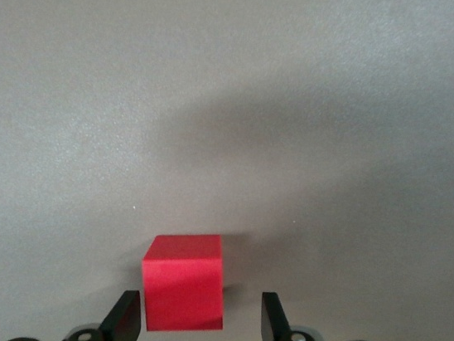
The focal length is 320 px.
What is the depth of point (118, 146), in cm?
16.4
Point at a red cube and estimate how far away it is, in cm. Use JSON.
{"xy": [184, 283], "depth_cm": 13.9}
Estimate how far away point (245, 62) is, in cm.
15.7
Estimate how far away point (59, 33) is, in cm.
15.4
